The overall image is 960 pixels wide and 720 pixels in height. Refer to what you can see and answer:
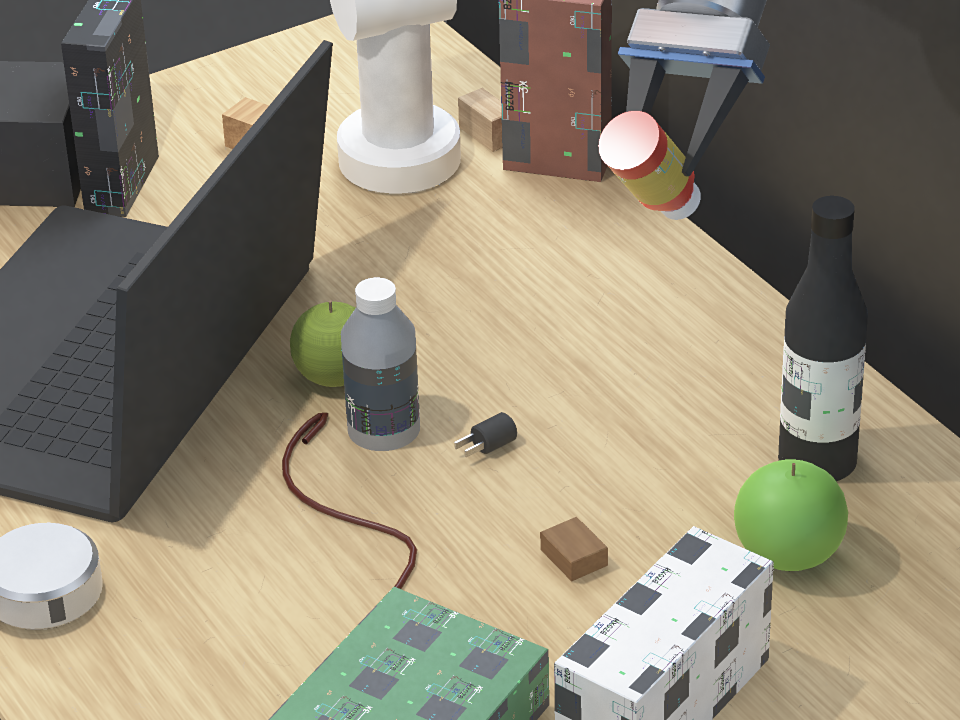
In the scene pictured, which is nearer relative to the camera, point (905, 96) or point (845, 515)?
point (845, 515)

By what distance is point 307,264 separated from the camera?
2.29 m

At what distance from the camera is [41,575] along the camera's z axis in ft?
6.39

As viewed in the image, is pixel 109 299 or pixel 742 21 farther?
pixel 109 299

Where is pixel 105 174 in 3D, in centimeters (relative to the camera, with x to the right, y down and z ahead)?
(-32.2, -15.9, 234.5)

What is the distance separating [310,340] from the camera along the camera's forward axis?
2133mm

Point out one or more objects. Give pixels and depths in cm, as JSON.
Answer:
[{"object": "box", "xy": [673, 638], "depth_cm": 179.5}, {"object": "laptop", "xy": [160, 313], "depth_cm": 197.7}]

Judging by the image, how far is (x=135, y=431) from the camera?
2.01 meters

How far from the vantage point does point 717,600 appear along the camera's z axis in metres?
1.82

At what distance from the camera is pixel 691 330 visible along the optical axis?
221.7 cm

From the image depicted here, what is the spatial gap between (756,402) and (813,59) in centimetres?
28.3

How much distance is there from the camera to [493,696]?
1810 millimetres

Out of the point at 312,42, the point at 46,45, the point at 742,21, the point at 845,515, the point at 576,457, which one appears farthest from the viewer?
the point at 46,45

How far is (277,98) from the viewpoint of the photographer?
6.856 ft

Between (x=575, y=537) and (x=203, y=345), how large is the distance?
332 mm

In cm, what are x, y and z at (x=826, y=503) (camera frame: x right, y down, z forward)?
(24.6, 10.2, 194.1)

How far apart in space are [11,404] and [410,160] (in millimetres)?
433

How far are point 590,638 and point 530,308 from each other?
50.5 cm
